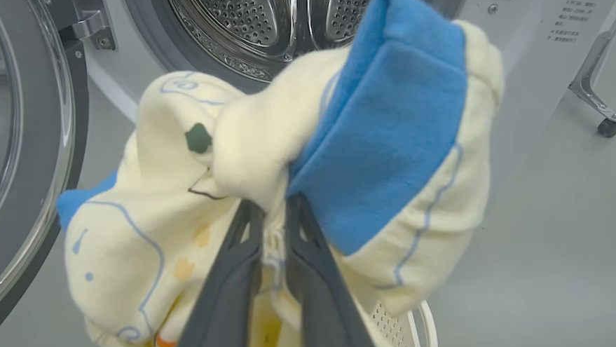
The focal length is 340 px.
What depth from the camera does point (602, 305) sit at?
24.53 inches

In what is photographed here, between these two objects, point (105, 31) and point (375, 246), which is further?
point (105, 31)

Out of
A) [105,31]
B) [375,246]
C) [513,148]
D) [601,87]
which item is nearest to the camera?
[375,246]

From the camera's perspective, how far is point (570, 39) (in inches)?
12.98

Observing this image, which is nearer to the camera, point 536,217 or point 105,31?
point 105,31

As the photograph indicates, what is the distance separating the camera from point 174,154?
0.124 meters

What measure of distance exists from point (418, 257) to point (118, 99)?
1.294 feet

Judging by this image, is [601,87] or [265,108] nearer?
[265,108]

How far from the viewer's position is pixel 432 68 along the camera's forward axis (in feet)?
0.275

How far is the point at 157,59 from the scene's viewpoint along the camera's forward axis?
361mm

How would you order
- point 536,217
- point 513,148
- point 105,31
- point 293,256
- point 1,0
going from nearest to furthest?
point 293,256 → point 1,0 → point 105,31 → point 513,148 → point 536,217

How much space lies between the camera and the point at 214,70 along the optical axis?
0.392m

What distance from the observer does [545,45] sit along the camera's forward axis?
333 mm

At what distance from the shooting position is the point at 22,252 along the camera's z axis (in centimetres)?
21.1

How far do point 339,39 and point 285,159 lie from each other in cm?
33.6

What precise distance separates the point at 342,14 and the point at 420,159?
32.0 centimetres

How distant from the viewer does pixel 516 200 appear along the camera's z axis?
0.798 meters

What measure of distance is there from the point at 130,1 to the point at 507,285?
0.707 meters

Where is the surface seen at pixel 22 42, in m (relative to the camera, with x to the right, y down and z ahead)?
(-0.222, -0.102, 0.237)

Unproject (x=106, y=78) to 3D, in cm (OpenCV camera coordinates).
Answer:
(-23.3, -10.9, 37.2)

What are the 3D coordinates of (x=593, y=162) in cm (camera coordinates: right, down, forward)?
(71.8, -2.8, 92.2)

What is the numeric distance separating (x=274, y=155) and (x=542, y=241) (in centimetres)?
78.7

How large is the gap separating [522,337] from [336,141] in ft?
2.073
